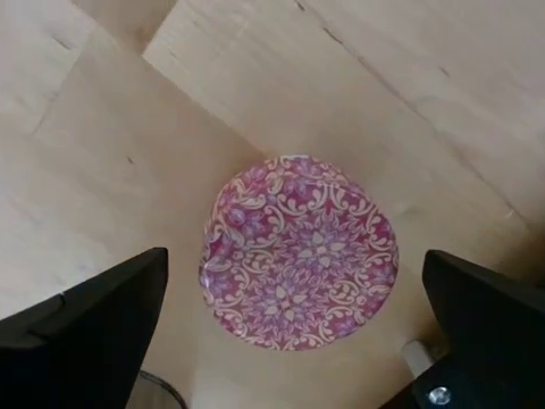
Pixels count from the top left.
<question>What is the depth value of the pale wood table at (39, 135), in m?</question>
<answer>0.127 m</answer>
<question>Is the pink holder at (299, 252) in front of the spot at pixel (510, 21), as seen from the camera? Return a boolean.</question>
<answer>True</answer>
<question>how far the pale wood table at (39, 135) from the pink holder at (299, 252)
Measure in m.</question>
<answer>0.101 m</answer>
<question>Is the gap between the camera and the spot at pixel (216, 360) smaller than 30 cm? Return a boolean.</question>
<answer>True</answer>
